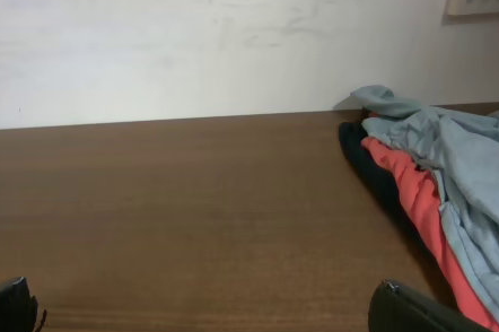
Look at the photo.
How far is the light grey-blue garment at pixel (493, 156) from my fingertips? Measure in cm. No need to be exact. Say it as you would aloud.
Thirty-eight centimetres.
